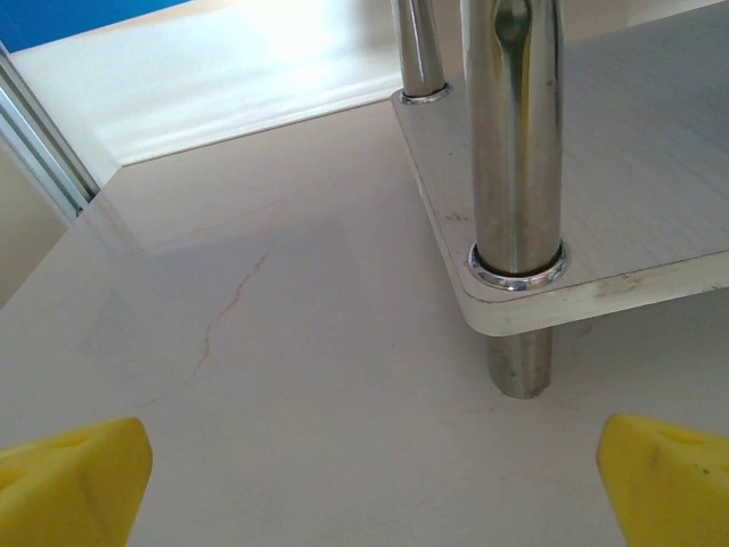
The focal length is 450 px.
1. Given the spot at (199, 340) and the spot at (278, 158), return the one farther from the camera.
the spot at (278, 158)
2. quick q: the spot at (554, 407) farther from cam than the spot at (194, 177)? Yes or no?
no
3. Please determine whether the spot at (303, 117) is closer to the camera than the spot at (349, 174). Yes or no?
no
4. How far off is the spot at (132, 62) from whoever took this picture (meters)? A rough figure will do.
0.43 meters
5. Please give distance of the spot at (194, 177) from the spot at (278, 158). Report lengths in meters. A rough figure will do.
0.09 meters
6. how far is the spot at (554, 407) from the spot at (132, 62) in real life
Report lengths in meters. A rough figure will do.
0.47 meters
